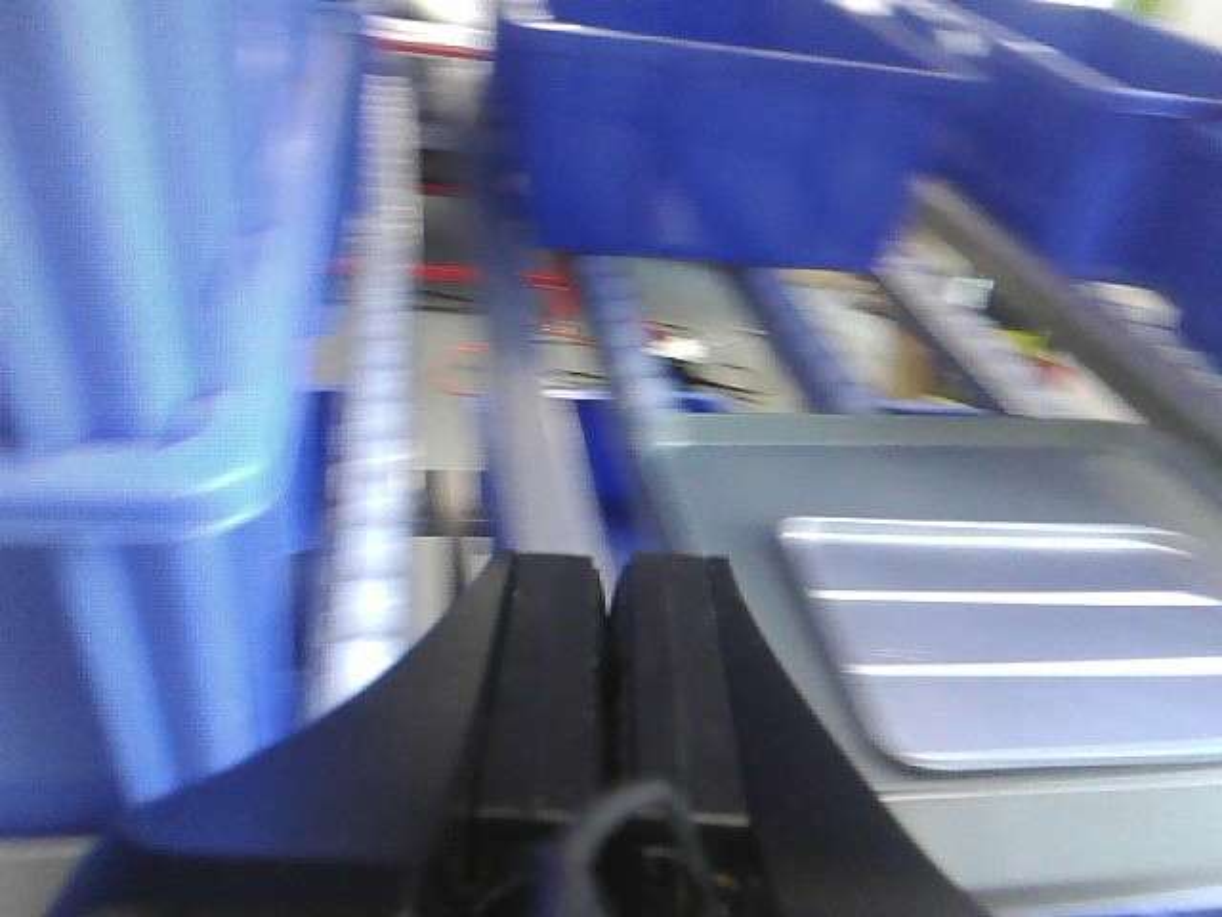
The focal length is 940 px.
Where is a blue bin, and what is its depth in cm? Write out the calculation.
Pixel: (745, 132)
Edge pixels: (508, 119), (931, 139)
Apparent span = sqrt((931 - 508)**2 + (139 - 119)**2) = 423 px
True span ~ 33.0 cm
Distance = focal length * true span / apparent span = 940 * 33.0 / 423 = 73.3 cm
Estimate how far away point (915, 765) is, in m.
0.345
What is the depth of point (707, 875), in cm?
6.8
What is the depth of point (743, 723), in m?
0.084
